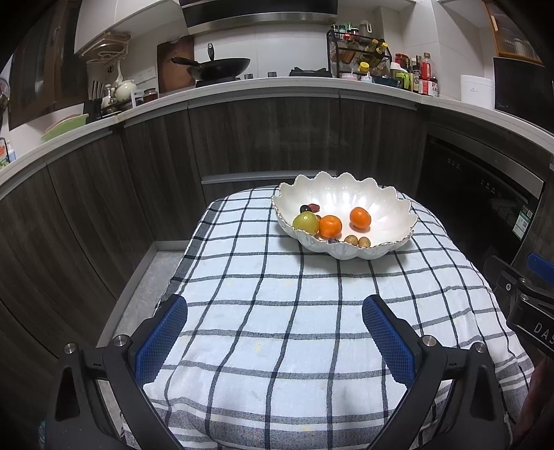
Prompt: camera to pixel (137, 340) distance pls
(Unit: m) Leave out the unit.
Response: 0.064

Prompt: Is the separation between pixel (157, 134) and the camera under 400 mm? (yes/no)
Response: No

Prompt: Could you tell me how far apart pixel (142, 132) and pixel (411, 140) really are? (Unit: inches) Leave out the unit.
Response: 46.1

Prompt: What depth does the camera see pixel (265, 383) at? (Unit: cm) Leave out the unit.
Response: 19.2

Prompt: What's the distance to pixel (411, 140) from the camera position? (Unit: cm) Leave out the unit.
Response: 71.6

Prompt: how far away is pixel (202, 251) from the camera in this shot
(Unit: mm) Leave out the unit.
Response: 381

